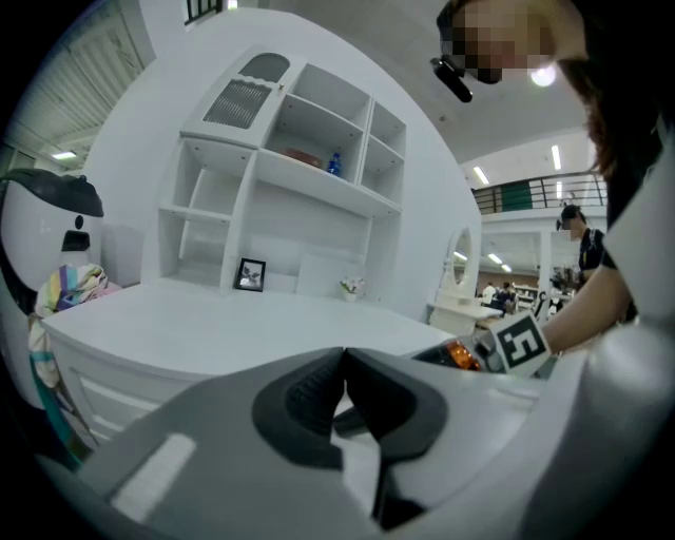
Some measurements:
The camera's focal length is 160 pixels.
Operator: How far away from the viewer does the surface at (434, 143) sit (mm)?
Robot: 1253
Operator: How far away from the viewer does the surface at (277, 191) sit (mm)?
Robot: 737
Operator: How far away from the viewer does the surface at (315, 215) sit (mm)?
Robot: 841
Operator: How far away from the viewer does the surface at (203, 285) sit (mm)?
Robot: 498
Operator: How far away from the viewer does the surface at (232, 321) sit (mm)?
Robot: 316
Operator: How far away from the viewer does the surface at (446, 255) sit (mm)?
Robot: 1411
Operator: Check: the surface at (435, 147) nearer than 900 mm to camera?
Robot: no
